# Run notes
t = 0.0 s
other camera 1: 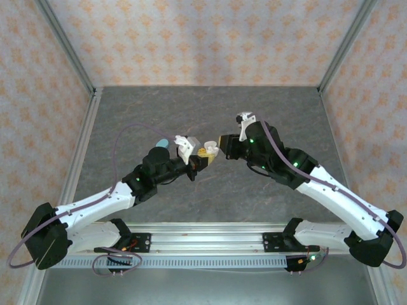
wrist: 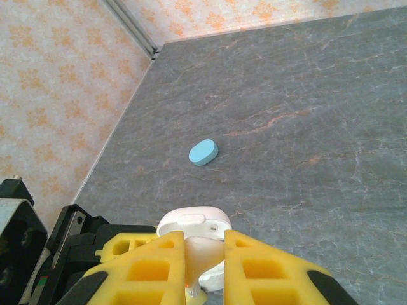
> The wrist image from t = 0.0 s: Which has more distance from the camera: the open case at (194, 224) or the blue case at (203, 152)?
The blue case
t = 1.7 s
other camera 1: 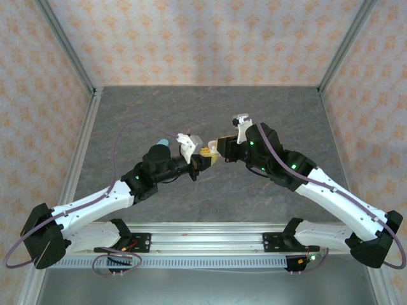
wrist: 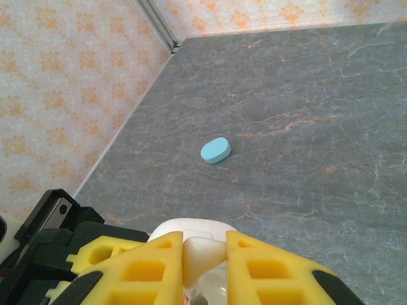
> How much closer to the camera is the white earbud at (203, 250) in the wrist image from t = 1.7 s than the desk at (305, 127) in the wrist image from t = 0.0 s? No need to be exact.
35 cm
